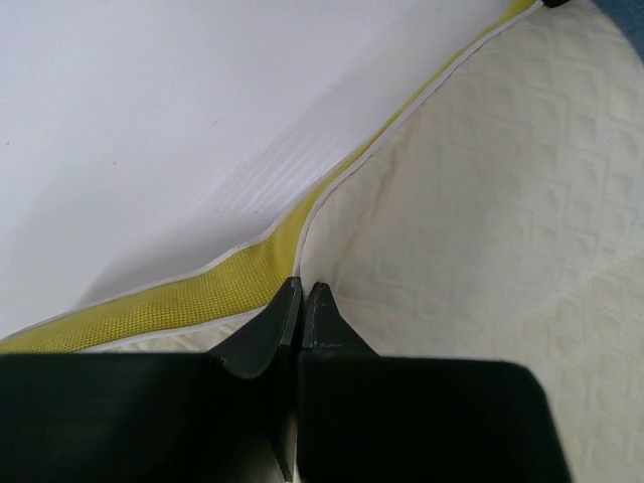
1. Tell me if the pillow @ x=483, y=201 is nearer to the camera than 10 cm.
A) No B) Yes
A)
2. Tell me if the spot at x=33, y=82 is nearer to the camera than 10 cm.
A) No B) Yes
A)
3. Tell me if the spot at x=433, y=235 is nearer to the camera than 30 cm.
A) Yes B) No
A)
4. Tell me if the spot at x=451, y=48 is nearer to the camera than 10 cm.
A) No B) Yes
A)
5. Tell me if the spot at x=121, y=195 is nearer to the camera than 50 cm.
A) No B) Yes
B)
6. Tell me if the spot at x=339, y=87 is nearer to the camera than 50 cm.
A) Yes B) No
A)
